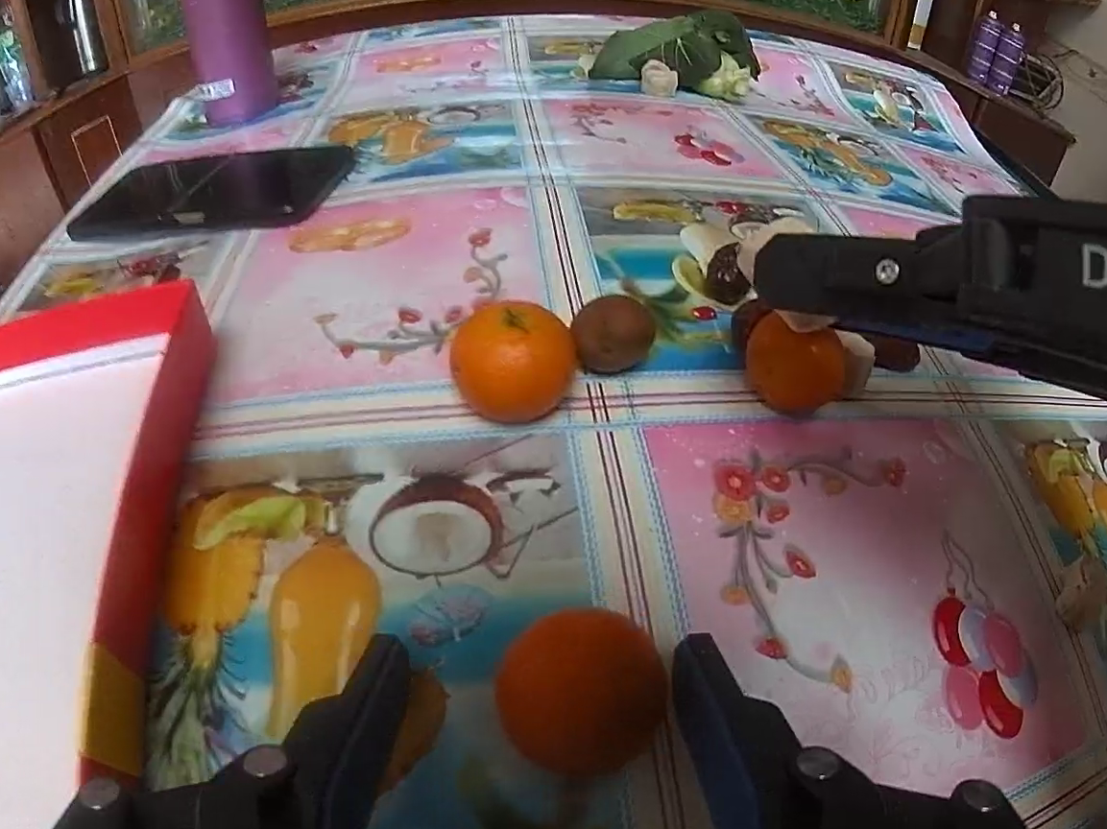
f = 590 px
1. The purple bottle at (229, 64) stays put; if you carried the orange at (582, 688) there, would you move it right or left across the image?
Left
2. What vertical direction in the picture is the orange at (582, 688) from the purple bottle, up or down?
Down
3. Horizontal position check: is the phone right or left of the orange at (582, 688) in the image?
Left
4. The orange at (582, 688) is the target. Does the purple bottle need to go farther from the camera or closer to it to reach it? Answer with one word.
Closer
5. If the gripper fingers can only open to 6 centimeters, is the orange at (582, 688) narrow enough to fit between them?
Yep
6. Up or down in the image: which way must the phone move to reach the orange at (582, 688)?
Down
